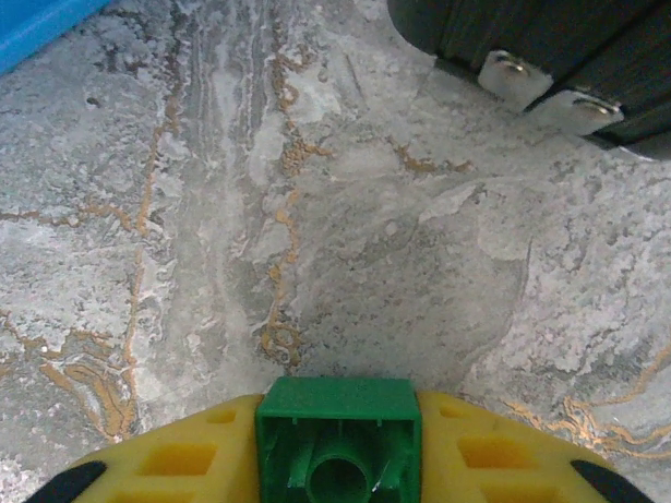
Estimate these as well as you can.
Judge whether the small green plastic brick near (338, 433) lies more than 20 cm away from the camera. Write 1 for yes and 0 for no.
0
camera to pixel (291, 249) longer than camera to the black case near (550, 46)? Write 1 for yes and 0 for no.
1
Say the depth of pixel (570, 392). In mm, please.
I'd say 99 mm.
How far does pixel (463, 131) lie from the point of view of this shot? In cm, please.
It's about 9.8 cm away.
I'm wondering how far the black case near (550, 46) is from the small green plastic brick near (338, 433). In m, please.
Straight line: 0.076 m.
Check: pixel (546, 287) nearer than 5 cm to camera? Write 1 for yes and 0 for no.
0
